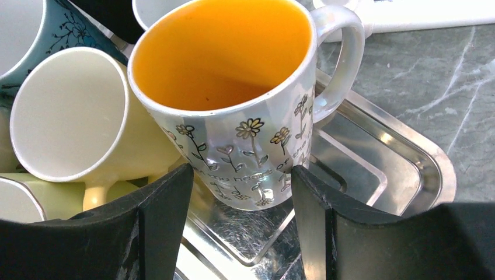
Tell me whether the blue mug at (45, 26) is left or right of the end effector.
left
if the hand moves 4 cm straight ahead, does it still fall short of the blue mug at (45, 26)
Write 1 for yes and 0 for no.
1
Lateral offset, tool tip to the tray at (377, 160)? I need it in cm. Just the number. Use signs: + is right.
+11.0
What advance is still needed to bring the fingertips level with the tray at (377, 160)? I need it in cm. Just the number.
4.0
